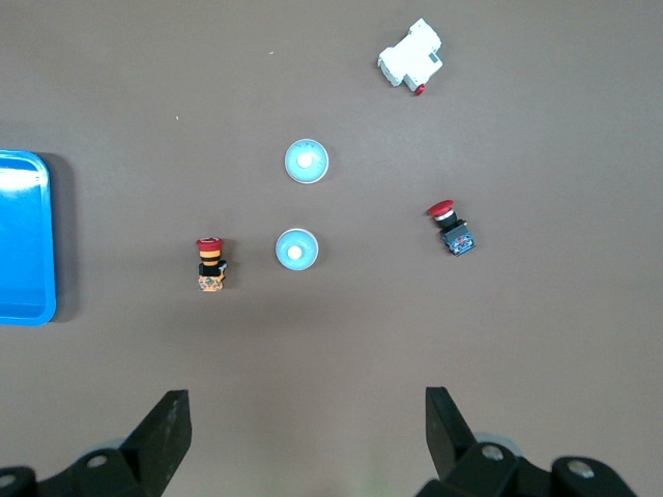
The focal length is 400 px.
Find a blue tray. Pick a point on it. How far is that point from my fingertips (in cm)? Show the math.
Where the fingertips would meet: at (307, 396), depth ≈ 16.4 cm
Blue tray: at (26, 232), depth ≈ 61.7 cm
Ahead = object depth - fingertip depth = 61.7 - 16.4 = 45.3 cm
Right of the fingertips ≈ -46.7 cm
Down from the fingertips ≈ -8.7 cm
Straight-line distance = sqrt(ahead^2 + right^2 + down^2) = sqrt(45.3^2 + (-46.7)^2 + (-8.7)^2) = 65.6 cm
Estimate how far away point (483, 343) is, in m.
0.63
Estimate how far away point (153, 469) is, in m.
0.12
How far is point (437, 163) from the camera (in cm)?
59.0
